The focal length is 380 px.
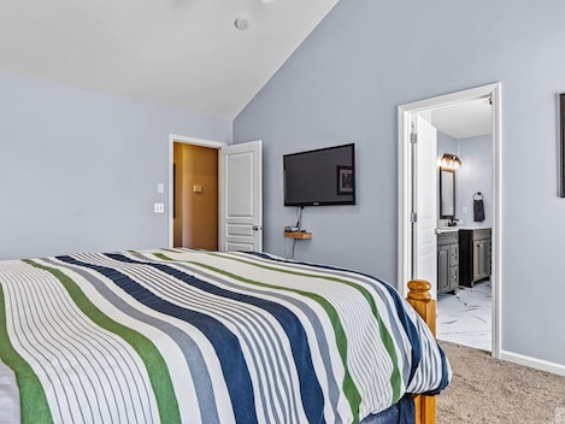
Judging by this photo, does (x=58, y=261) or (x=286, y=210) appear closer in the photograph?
(x=58, y=261)

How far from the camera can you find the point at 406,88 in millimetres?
3333

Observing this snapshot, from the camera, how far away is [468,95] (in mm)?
2913

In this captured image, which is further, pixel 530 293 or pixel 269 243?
pixel 269 243

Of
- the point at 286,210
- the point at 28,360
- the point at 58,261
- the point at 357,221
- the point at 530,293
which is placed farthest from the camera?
the point at 286,210

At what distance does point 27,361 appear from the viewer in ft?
2.46

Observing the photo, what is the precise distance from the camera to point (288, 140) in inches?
172

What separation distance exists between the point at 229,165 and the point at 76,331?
4.09 metres

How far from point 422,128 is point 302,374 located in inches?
117

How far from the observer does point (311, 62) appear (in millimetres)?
4122

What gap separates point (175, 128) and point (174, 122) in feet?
0.23

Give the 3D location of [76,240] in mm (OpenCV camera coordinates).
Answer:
(-2019, 282, 3816)

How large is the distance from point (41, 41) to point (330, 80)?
8.53 feet

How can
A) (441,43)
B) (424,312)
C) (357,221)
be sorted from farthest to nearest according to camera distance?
1. (357,221)
2. (441,43)
3. (424,312)

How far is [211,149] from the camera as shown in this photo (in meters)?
5.98

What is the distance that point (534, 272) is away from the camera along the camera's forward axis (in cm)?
258

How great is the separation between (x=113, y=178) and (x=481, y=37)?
361cm

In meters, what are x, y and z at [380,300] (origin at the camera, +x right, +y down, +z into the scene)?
(0.36, 0.33, 1.40)

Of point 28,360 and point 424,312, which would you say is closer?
point 28,360

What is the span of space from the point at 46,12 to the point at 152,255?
2.32 metres

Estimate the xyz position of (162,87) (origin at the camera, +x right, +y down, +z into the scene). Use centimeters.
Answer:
(-129, -134, 419)

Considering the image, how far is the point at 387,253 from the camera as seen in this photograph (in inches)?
137

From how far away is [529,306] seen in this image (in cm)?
260
